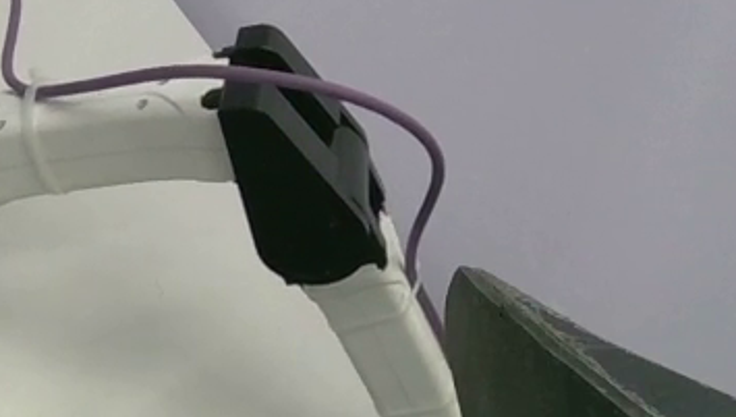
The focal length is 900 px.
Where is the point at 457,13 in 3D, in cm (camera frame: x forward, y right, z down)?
(97.2, 9.0, -20.6)

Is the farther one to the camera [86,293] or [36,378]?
[86,293]

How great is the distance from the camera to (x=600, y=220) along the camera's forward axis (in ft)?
3.11

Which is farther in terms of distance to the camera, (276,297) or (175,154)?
(276,297)

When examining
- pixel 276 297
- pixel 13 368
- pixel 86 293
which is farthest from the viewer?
pixel 276 297

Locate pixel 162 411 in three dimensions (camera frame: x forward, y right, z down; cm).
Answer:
(67.3, -15.7, 15.5)

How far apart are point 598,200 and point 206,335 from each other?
425mm

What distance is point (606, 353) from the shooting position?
0.351ft

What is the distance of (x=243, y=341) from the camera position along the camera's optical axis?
78.0 centimetres

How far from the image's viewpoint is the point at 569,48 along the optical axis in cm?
92.9

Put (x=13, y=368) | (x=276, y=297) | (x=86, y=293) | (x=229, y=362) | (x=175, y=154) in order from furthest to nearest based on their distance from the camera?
(x=276, y=297), (x=229, y=362), (x=86, y=293), (x=13, y=368), (x=175, y=154)

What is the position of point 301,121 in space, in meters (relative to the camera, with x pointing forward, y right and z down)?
(0.478, -0.037, -0.046)

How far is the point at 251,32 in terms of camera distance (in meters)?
0.51

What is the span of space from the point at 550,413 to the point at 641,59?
84.9 cm

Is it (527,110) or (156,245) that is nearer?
(156,245)

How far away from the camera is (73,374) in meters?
0.64

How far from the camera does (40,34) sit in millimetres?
855

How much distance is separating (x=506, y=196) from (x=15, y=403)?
569 mm

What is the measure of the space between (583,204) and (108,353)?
511 mm

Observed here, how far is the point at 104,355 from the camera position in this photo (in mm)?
666

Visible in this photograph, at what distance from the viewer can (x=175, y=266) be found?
77.9 centimetres

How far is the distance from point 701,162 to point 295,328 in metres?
0.41

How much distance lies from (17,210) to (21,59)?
0.626 ft
